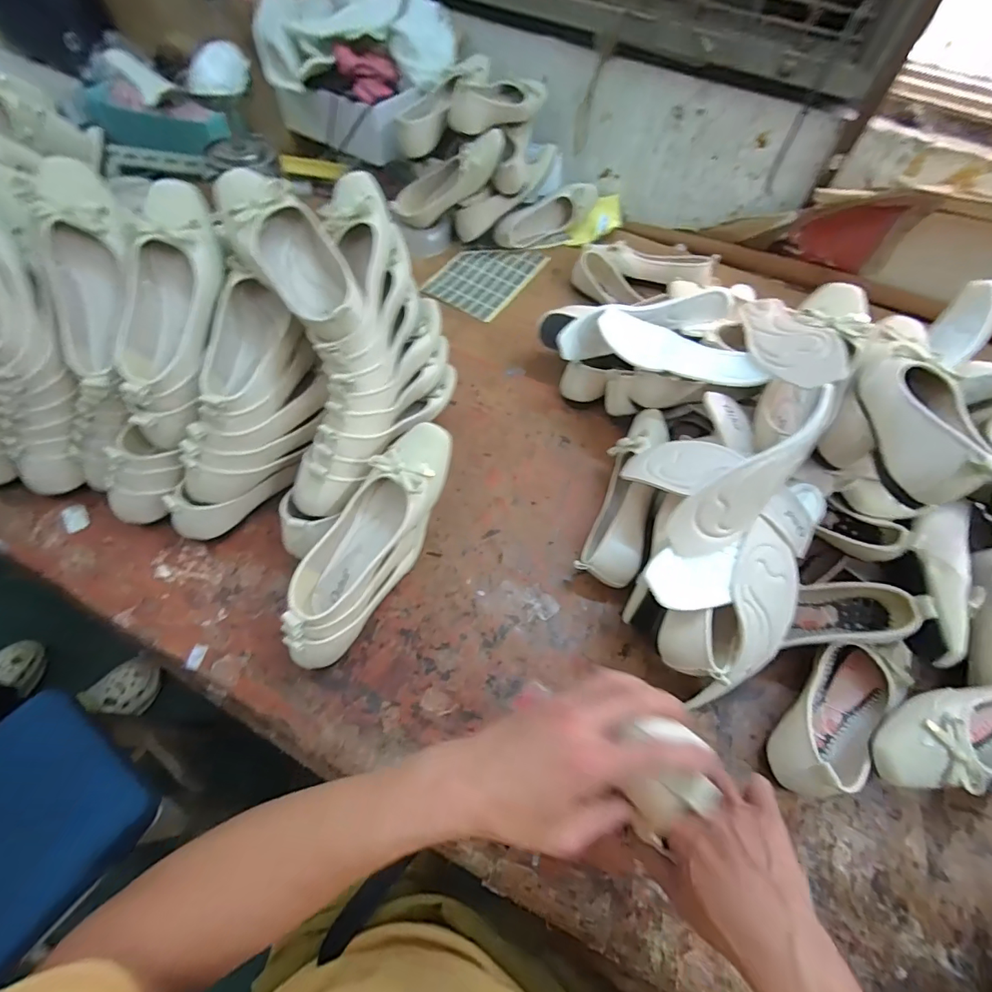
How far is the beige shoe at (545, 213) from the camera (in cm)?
99.1
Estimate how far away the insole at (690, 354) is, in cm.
60.2
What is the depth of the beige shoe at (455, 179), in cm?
89.1
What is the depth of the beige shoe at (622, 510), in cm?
61.3
